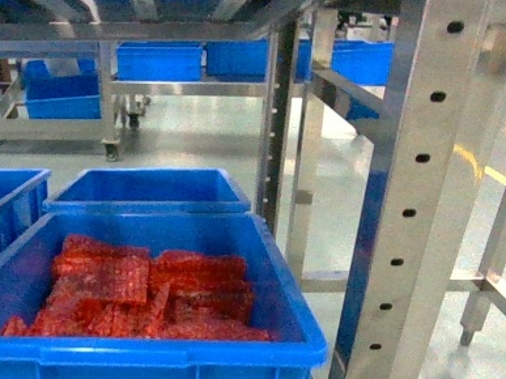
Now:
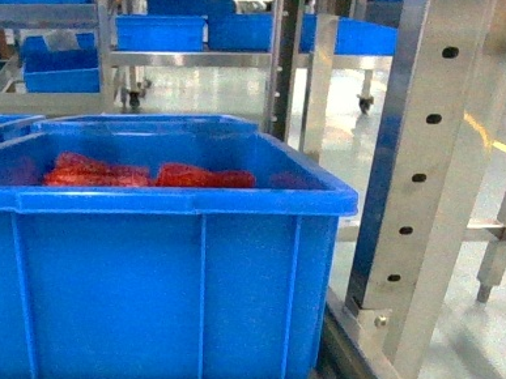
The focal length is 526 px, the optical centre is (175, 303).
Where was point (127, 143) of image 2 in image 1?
[129, 224]
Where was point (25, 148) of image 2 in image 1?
[36, 238]
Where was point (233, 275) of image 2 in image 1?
out of view
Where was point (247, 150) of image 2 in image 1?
[240, 233]
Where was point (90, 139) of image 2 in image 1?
[95, 220]
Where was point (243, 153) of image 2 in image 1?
[237, 235]
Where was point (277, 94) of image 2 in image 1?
[270, 160]
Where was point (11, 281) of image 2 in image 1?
out of view
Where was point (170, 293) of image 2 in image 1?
out of view
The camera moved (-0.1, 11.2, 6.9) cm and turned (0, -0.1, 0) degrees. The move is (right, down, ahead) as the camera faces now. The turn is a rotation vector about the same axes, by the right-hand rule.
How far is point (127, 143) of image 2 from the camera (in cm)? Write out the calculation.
Same point in image 1: (129, 224)
Lens distortion: small
Corrected for the turn = (129, 224) rotated by (0, 0.1, 0) degrees = (130, 224)
Disparity in y = 224 - 143 = 81 px
Pixels from centre = 224 - 303 = -79 px
Depth = (focal length * move down - pixels from centre * move ahead) / disparity = (526 * 11.2 - (-79) * 6.9) / 81 = (5891.2 - (-545.1)) / 81 = 6436.3 / 81 = 79.5 cm
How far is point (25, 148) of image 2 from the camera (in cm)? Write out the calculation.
Same point in image 1: (36, 238)
Lens distortion: small
Corrected for the turn = (36, 238) rotated by (0, 0.1, 0) degrees = (37, 238)
Disparity in y = 238 - 148 = 90 px
Pixels from centre = 238 - 303 = -65 px
Depth = (focal length * move down - pixels from centre * move ahead) / disparity = (526 * 11.2 - (-65) * 6.9) / 90 = (5891.2 - (-448.5)) / 90 = 6339.7 / 90 = 70.4 cm
